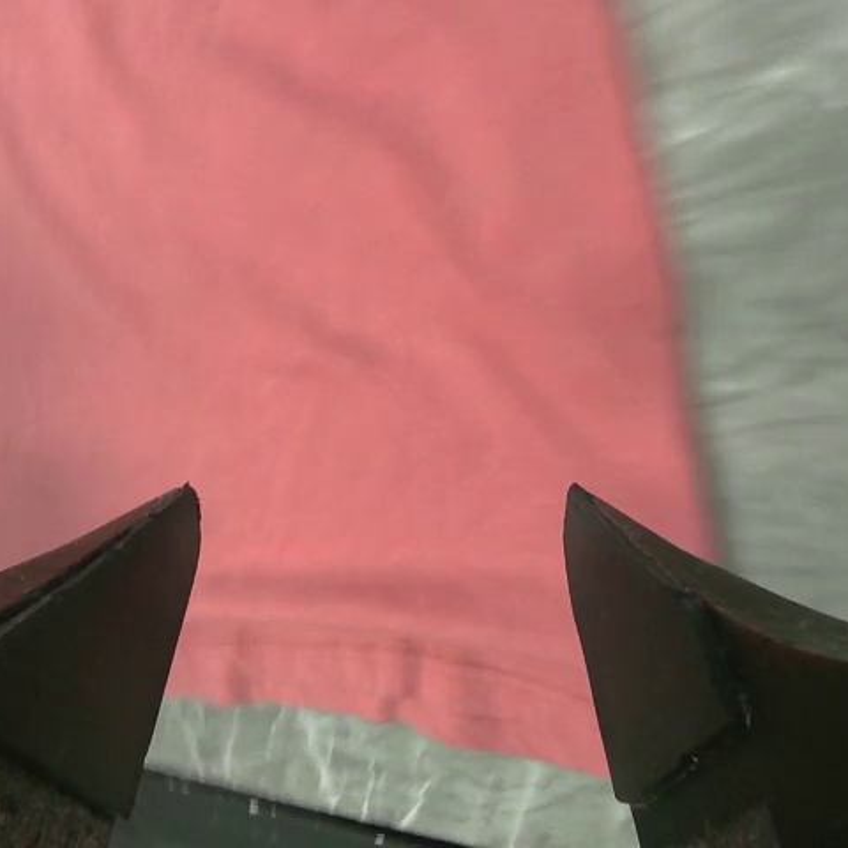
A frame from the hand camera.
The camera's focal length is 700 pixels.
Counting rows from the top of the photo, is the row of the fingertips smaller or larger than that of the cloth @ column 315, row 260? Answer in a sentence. The row number is larger for the fingertips.
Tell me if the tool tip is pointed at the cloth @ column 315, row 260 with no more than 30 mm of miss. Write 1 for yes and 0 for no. 0
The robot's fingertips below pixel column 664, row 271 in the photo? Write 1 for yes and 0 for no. 1.
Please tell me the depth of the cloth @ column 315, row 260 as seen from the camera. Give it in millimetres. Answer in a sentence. The cloth @ column 315, row 260 sits about 306 mm away.
